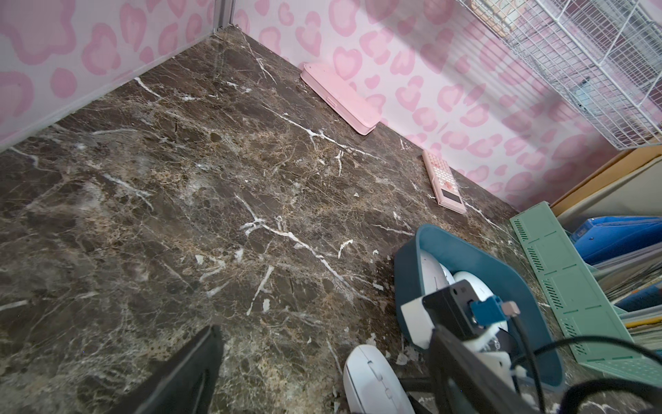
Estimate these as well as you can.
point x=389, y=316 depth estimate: 0.31 meters
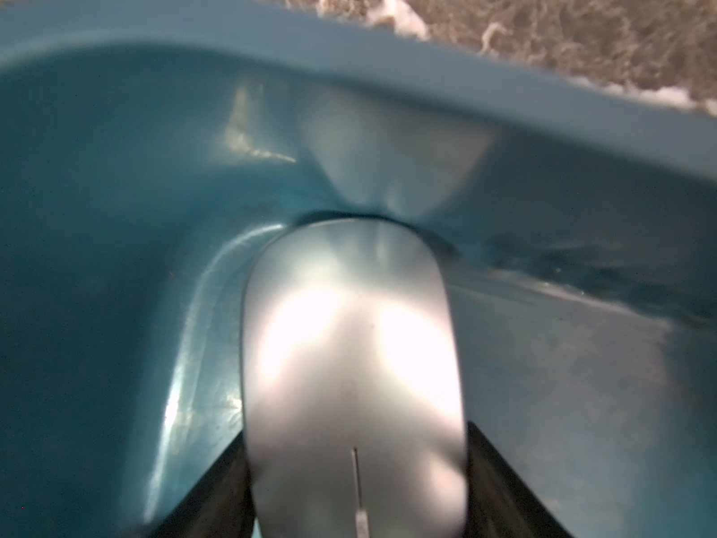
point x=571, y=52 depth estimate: 0.09 meters
